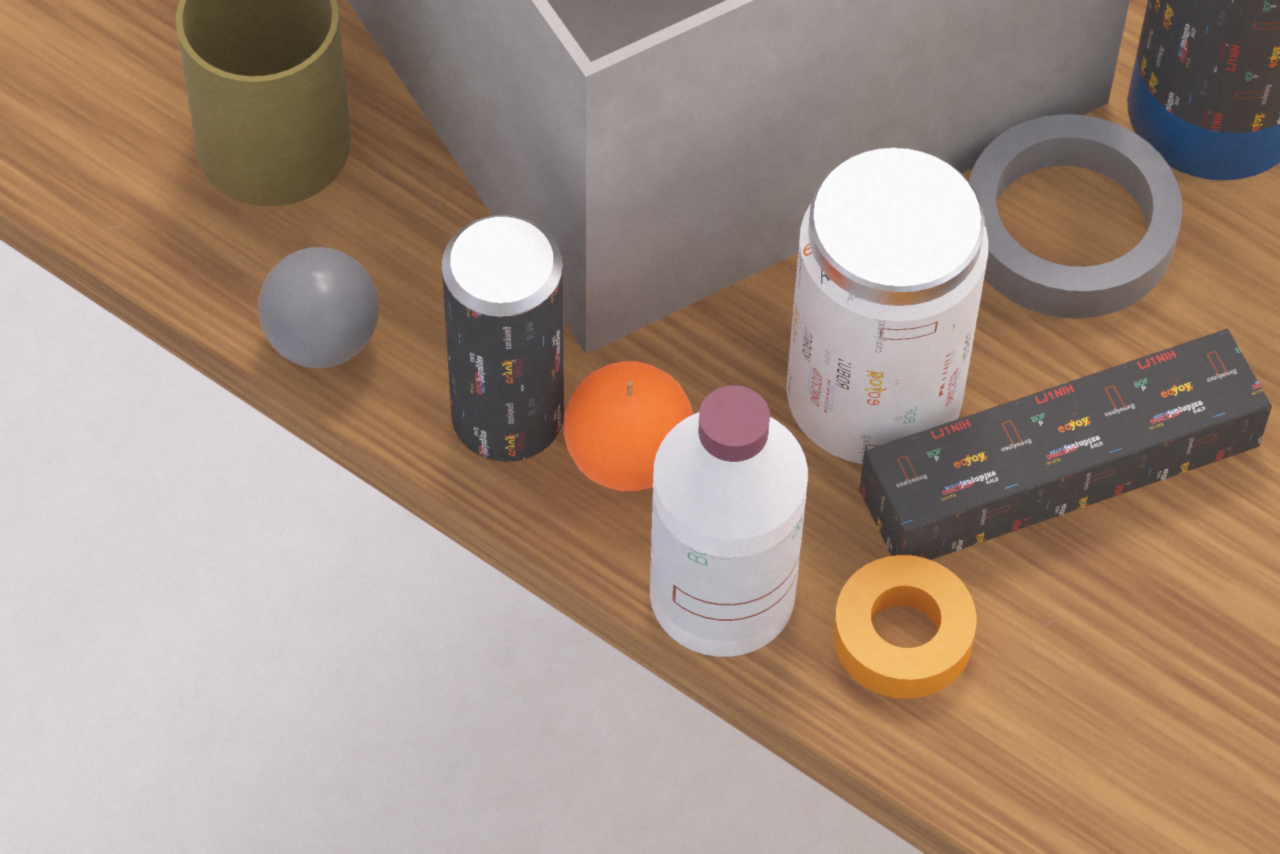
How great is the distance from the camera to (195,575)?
265.9cm

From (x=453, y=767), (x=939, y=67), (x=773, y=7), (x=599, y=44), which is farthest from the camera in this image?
(x=453, y=767)

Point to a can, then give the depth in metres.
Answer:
[504, 337], 1.572 metres

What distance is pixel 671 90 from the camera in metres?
1.56

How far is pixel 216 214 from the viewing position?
68.49 inches

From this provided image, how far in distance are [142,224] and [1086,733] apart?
20.45 inches

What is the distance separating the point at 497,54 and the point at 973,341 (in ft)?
0.90

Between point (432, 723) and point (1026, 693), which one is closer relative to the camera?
point (1026, 693)

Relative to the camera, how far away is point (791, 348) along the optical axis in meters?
1.65

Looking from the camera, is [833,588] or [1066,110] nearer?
[833,588]

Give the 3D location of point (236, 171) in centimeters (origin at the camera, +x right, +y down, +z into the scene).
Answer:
(-19.5, -12.3, 172.2)

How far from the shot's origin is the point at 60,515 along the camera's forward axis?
2.68 meters

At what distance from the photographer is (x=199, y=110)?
1.70 metres

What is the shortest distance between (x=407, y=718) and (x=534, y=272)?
1080 mm

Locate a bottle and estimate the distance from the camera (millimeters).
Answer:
(727,525), 1522 millimeters

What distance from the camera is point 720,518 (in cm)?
152.1

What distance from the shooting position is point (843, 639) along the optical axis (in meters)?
1.60

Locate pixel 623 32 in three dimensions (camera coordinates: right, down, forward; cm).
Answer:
(-0.8, -19.9, 179.7)

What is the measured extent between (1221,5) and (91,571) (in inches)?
49.43
